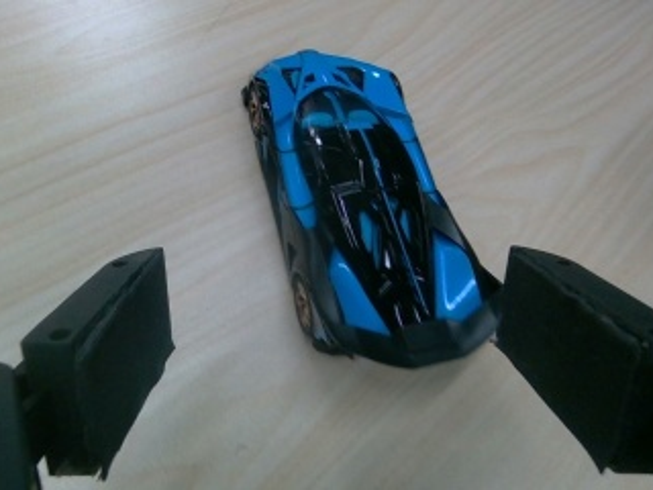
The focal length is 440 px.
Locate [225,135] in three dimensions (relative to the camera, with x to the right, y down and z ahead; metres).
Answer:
(-0.045, -0.049, 0.195)

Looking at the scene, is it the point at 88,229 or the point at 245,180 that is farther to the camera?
the point at 245,180

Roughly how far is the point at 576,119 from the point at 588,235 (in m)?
0.076

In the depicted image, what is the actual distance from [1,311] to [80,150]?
71 millimetres

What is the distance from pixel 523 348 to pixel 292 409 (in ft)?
0.287

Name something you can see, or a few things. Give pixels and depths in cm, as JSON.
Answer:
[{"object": "car", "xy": [360, 205], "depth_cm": 15.9}]

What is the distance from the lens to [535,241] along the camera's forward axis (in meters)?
0.210

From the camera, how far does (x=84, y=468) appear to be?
0.062 metres

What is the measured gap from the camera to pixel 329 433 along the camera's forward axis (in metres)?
0.152

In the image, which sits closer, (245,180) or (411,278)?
(411,278)

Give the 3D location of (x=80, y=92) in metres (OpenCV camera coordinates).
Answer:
(-0.109, -0.067, 0.187)

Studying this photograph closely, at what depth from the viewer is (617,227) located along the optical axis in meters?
0.226

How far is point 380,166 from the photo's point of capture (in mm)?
167

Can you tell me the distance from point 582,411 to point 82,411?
7.9 centimetres

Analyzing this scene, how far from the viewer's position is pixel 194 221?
17.4 centimetres

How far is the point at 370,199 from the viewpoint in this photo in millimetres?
160

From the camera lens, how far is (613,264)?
21.5 centimetres

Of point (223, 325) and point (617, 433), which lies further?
point (223, 325)
